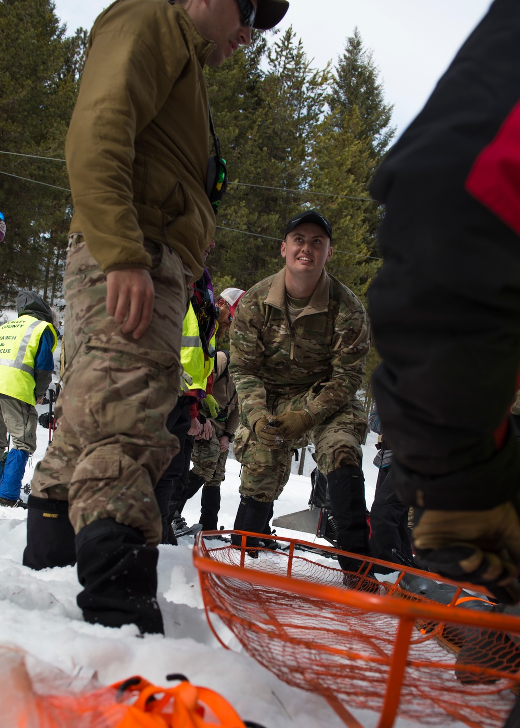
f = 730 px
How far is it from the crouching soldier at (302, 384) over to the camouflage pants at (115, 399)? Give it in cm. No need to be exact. About 160 cm.
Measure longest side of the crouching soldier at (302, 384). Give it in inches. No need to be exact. About 62 in.
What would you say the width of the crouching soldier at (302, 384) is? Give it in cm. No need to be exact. About 56 cm.
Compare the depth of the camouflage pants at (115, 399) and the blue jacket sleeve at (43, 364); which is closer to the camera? The camouflage pants.
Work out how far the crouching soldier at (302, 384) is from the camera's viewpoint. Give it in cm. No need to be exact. About 329 cm.
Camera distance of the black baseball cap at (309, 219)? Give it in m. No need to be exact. About 3.26 m.
